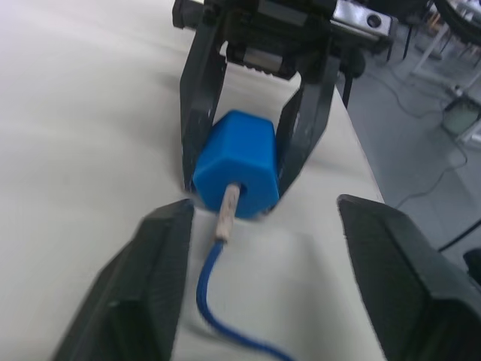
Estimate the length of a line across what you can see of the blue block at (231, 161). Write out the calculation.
True span ≈ 2.9 cm
Opposite edges: (202, 153), (276, 175)
Span in the image = √((276 - 202)² + (175 - 153)²) = 77 px
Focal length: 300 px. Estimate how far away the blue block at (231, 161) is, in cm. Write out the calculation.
Distance from the camera = focal length × true span / span in the image = 300 × 2.9 / 77 = 11.3 cm
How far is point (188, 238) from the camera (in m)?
0.08
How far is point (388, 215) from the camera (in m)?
0.07
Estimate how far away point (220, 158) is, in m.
0.10
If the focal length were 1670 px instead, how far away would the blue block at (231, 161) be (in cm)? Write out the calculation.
Distance from the camera = focal length × true span / span in the image = 1670 × 2.9 / 77 = 62.9 cm
